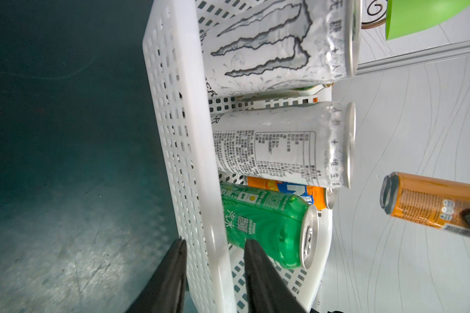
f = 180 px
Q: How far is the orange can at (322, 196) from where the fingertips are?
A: approx. 161 millimeters
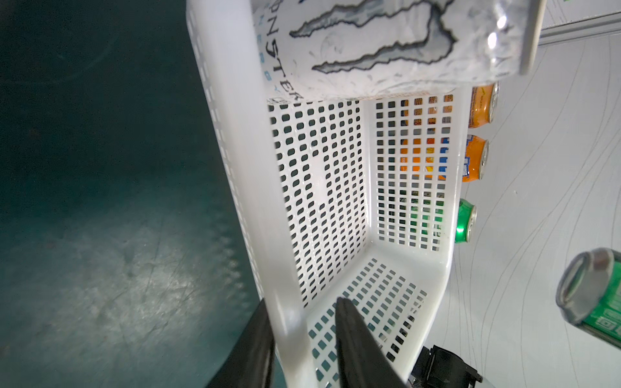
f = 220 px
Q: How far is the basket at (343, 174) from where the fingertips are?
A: approx. 174 millimeters
